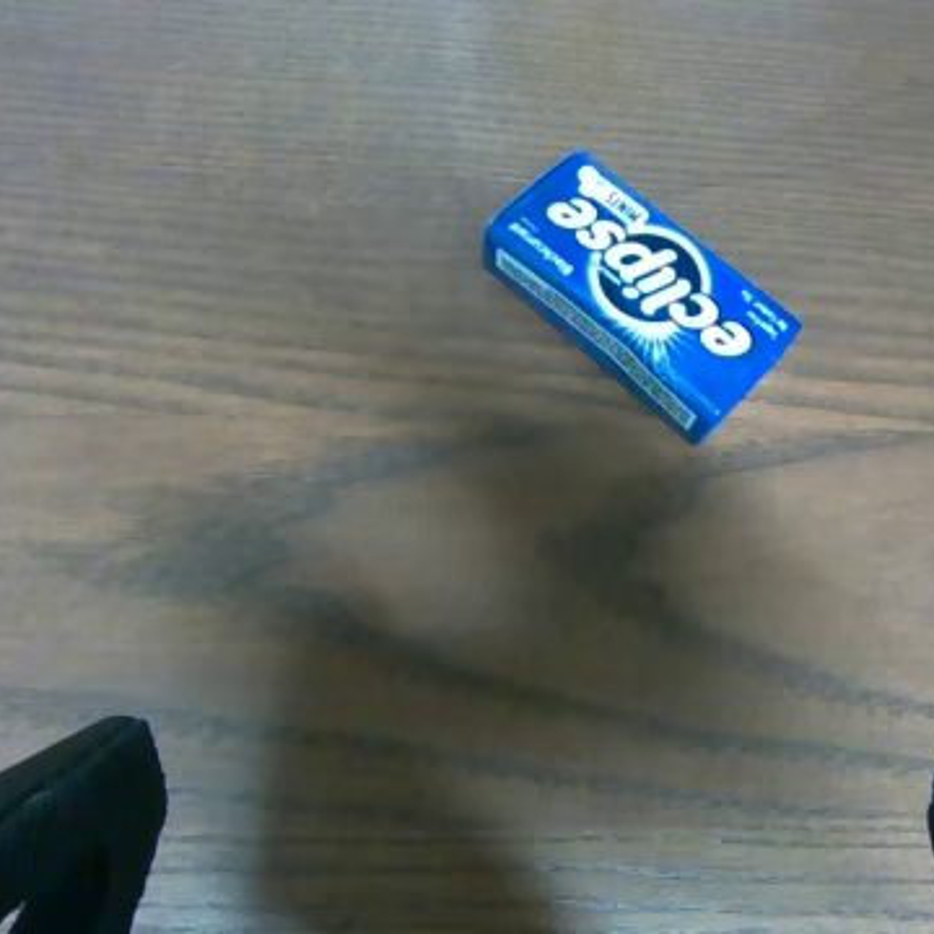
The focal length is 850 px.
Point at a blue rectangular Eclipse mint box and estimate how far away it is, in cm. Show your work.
Pixel: (623, 281)
Edge pixels: (523, 192), (750, 386)
Apparent span = √((750 - 523)² + (386 - 192)²) = 299 px
Actual span ≈ 7.6 cm
Depth = focal length · actual span / apparent span = 850 · 7.6 / 299 = 21.6 cm
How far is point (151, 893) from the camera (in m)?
0.17
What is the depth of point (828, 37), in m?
0.28
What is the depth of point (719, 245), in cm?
24.3
